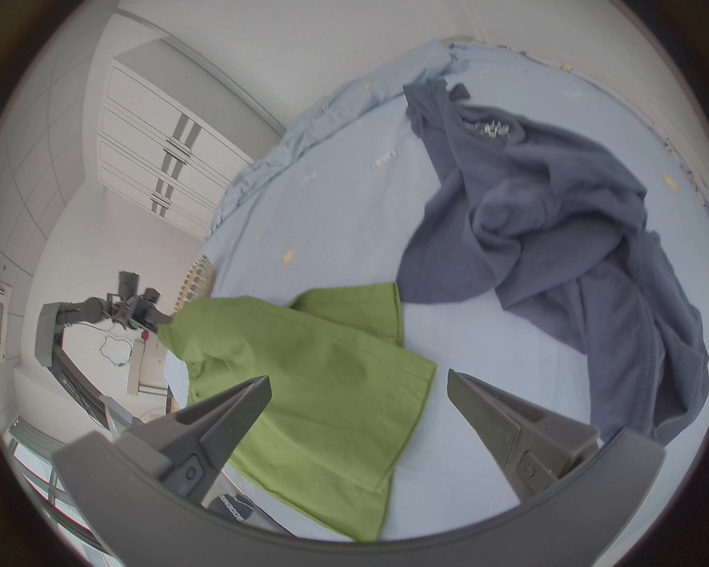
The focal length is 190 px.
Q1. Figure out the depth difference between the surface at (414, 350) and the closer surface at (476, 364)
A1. That's about 3 centimeters.

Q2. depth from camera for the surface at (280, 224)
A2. Approximately 42 centimeters.

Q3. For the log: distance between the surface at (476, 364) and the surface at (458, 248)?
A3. About 10 centimeters.

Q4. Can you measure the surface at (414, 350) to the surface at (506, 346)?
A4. Looks like 7 centimeters.

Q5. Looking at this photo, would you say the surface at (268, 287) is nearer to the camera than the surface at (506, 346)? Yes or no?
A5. no

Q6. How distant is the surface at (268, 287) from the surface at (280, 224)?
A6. I'd say 17 centimeters.

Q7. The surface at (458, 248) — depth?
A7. Roughly 16 centimeters from the viewpoint.

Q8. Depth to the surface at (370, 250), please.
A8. Somewhere near 23 centimeters.

